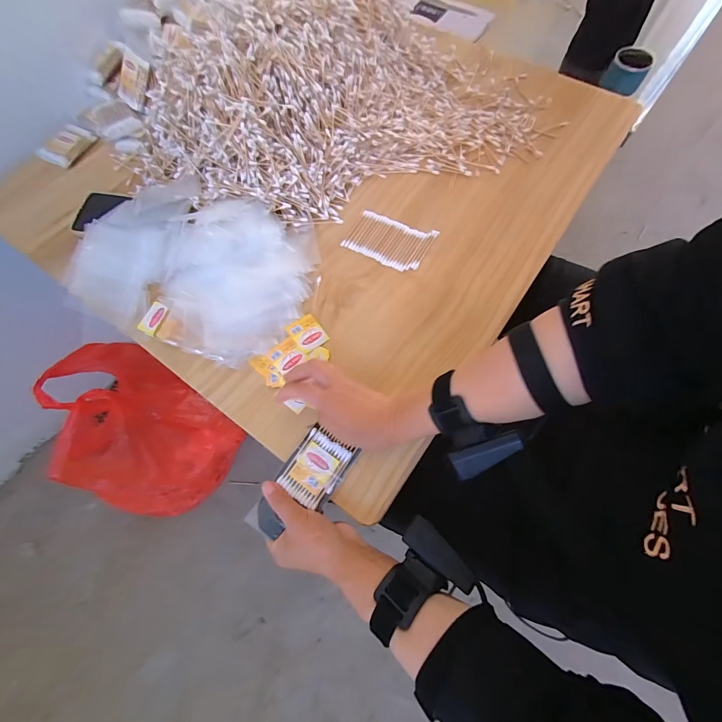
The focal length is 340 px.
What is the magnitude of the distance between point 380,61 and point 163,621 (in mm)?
1191

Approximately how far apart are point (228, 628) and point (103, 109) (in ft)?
3.47

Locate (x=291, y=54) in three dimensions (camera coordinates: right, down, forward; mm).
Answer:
(-96, -424, 465)

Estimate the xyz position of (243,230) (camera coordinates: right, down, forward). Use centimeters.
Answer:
(-15.4, -17.1, 43.9)

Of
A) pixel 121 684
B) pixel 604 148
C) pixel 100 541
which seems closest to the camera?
pixel 604 148

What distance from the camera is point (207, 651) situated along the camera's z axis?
0.75 m

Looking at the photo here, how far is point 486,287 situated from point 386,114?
32.9cm

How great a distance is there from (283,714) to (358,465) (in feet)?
2.47

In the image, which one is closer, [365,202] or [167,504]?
[365,202]

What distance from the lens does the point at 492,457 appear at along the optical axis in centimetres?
31.1

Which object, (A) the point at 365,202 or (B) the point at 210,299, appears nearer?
(B) the point at 210,299

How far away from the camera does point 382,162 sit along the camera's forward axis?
20.67 inches

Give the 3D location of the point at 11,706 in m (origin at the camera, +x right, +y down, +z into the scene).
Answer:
(-0.764, 0.755, 0.735)

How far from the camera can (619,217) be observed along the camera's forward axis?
114.6 cm

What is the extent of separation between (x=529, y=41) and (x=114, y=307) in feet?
3.47

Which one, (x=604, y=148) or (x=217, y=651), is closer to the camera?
(x=604, y=148)

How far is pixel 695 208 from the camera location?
114.3 centimetres

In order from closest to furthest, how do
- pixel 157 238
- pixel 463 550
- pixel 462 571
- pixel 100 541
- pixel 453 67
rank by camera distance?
pixel 462 571 < pixel 463 550 < pixel 157 238 < pixel 453 67 < pixel 100 541

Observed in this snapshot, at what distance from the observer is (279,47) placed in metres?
0.45

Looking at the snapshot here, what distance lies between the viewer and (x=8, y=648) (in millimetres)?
776

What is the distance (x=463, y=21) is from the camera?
76.5 cm

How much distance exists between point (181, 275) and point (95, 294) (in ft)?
0.46

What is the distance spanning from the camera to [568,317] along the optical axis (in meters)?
0.23
